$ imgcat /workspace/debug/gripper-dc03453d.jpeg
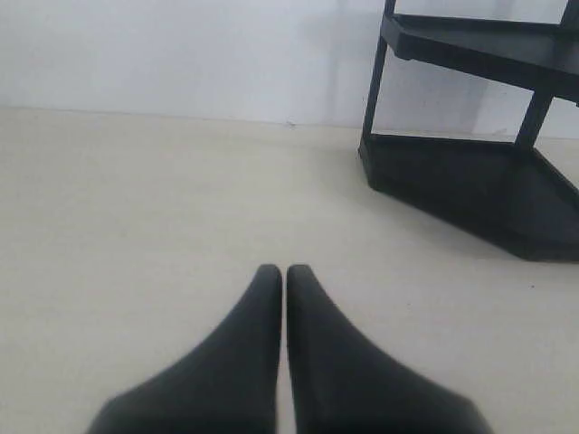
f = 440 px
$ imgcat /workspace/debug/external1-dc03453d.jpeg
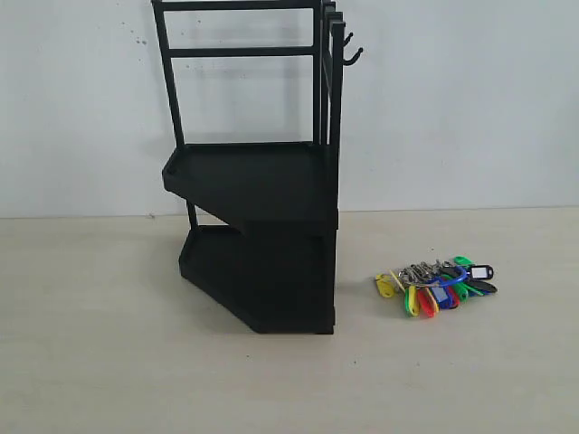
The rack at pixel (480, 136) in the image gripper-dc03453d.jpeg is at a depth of 27.2 in.
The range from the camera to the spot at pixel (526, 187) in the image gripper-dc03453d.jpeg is 21.1 in.
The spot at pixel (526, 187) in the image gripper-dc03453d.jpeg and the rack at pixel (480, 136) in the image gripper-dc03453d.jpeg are 6.9 in apart.
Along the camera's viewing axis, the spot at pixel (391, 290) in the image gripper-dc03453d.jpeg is 15.4 in out.
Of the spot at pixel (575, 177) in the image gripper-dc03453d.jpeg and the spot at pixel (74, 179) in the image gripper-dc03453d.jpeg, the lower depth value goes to the spot at pixel (74, 179) in the image gripper-dc03453d.jpeg.
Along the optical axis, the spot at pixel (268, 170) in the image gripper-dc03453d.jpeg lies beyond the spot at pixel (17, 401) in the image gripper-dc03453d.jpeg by 10.7 in.
